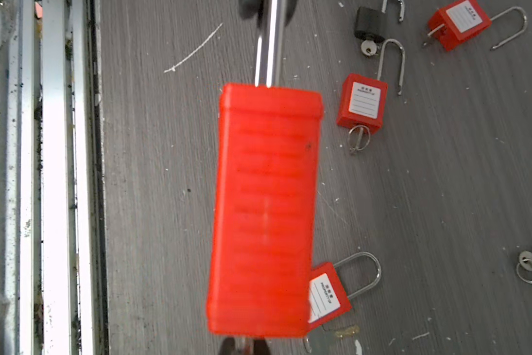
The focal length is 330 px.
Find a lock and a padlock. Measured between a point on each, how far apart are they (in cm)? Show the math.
Lock: pixel (369, 19), depth ≈ 34.1 cm
Padlock: pixel (460, 21), depth ≈ 33.6 cm
Gap across the image ≈ 9.2 cm
Depth gap = 34.1 − 33.6 = 0.5 cm
Distance = √(gap across the image² + depth gap²) = √(9.2² + 0.5²) = 9.2 cm
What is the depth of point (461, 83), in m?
0.345
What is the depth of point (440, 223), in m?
0.310
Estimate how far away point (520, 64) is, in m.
0.353
